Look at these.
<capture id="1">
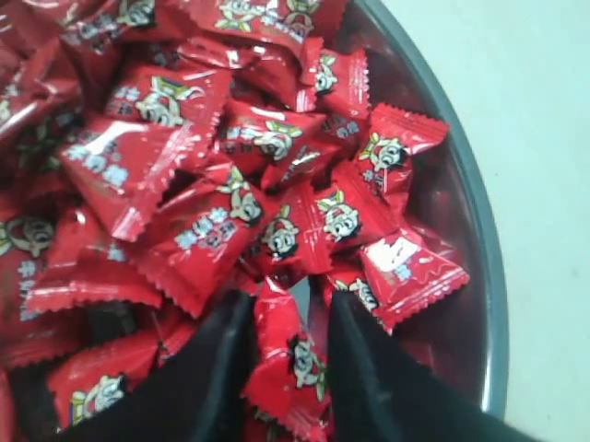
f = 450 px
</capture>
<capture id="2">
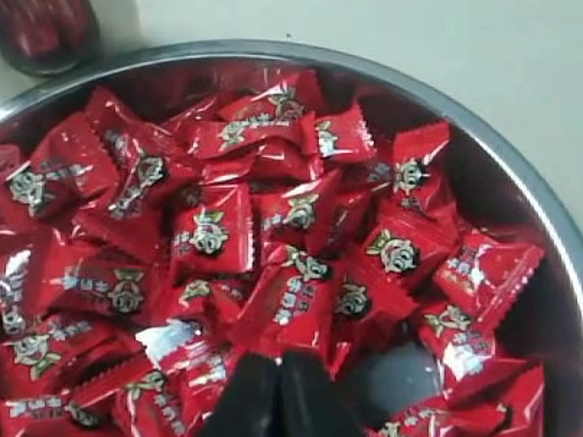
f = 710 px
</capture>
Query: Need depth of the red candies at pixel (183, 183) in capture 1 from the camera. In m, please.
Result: 0.115
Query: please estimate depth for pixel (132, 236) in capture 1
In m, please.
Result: 0.103
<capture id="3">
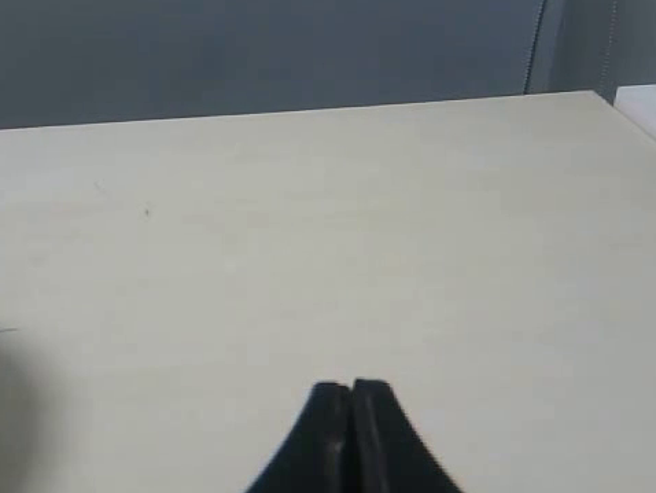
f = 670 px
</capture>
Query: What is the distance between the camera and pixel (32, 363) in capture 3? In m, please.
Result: 0.385
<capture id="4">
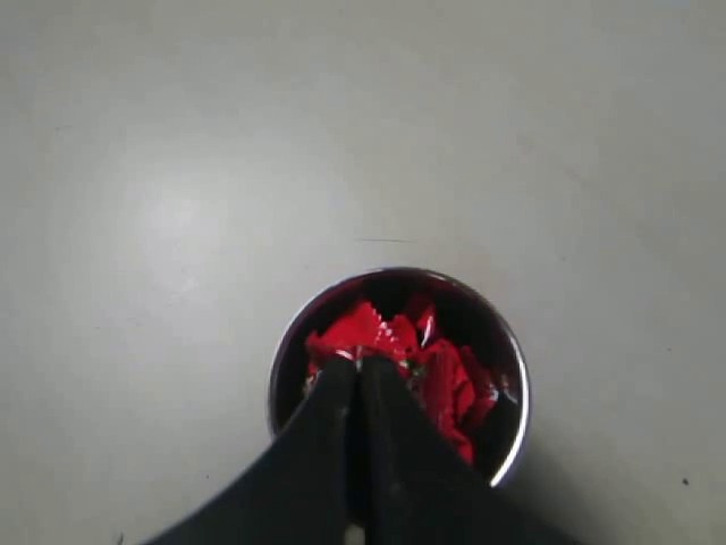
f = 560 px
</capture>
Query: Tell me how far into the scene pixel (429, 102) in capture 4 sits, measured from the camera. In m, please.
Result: 0.306
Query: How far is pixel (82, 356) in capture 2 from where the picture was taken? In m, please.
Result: 0.222
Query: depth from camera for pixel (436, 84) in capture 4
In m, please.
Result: 0.313
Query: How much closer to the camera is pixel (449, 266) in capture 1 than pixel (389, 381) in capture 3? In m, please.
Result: 0.225
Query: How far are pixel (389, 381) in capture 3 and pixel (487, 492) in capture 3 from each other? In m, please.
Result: 0.082
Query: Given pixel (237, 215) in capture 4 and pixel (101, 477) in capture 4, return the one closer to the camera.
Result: pixel (101, 477) in capture 4
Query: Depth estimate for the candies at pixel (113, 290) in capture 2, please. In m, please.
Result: 0.231
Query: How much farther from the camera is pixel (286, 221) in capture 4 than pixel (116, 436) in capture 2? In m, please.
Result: 0.063
